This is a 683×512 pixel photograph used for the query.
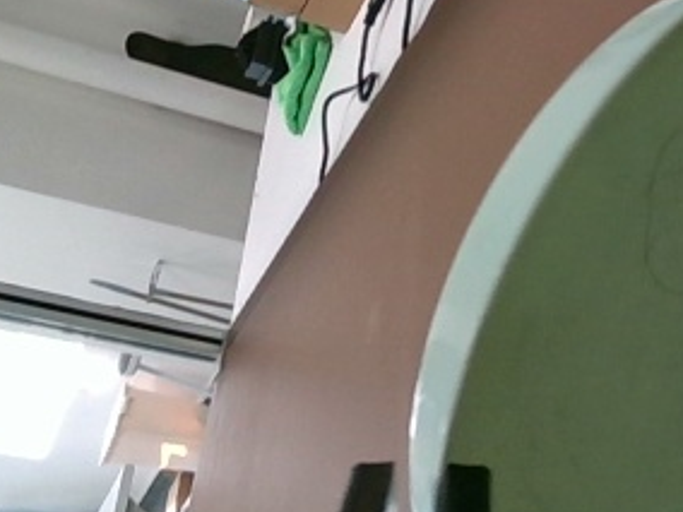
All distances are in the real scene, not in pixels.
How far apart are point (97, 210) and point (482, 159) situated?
2.313 metres

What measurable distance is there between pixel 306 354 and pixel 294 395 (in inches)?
1.71

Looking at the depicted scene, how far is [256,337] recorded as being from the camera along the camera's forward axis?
47.26 inches

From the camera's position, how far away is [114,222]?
283.6cm

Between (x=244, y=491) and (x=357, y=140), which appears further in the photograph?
(x=244, y=491)

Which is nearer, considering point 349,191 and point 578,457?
point 578,457

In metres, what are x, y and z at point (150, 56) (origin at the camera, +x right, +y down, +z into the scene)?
(-0.565, -0.601, 2.846)

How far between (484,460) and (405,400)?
47.7 cm

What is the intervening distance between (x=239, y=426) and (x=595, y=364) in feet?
3.327

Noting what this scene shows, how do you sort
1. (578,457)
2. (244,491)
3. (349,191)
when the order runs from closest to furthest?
(578,457), (349,191), (244,491)

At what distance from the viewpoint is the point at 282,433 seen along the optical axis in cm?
95.4

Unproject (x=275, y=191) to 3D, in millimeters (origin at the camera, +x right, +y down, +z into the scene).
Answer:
(-92, -96, 1369)

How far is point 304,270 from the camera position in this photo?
3.431ft

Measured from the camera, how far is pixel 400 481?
0.607 metres

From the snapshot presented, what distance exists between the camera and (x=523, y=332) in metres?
0.171

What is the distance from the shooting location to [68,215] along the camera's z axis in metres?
2.826

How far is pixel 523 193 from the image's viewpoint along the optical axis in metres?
0.155

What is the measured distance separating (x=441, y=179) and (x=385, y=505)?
550 millimetres

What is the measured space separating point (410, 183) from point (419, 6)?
231mm

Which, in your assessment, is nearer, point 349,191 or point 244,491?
point 349,191

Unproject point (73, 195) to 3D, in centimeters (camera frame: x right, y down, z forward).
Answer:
(-75.9, -17.9, 279.7)

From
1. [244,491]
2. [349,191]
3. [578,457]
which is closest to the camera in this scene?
[578,457]

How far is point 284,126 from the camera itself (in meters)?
1.451
